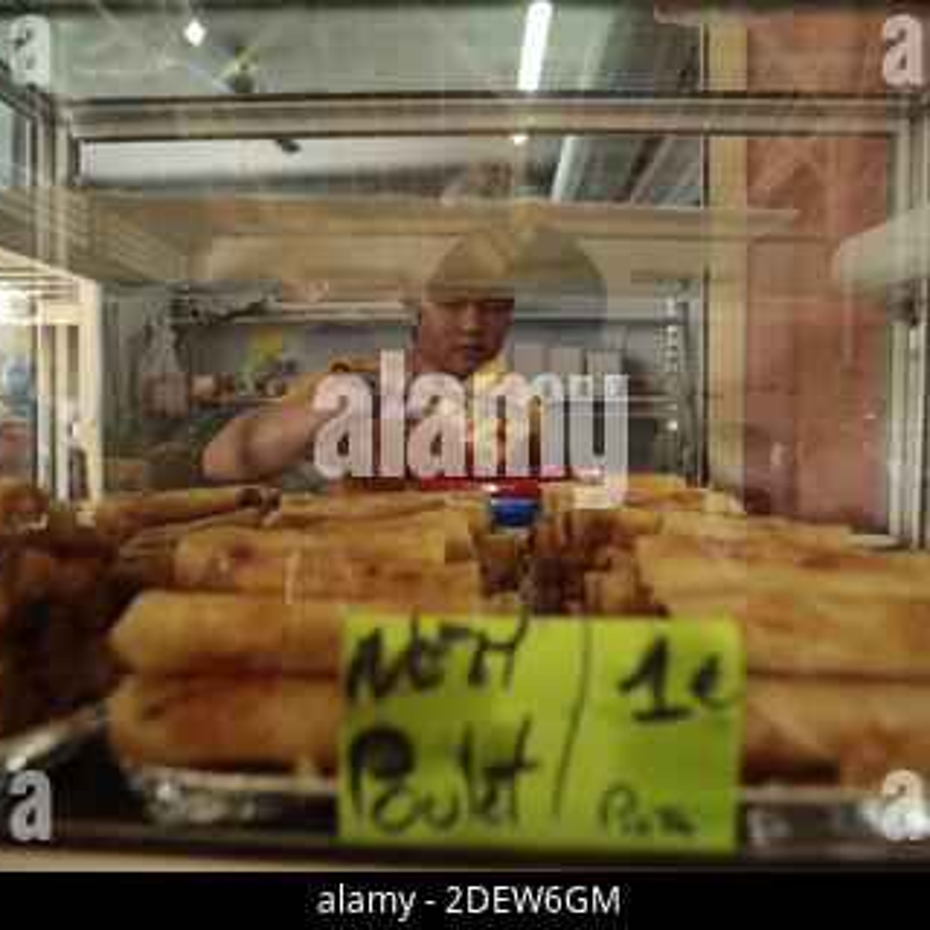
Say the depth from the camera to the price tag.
31.5 centimeters.

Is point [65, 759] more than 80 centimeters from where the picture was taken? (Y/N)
N.

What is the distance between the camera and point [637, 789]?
31.5 centimeters.

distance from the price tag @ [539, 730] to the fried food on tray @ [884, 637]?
9.8 centimeters.

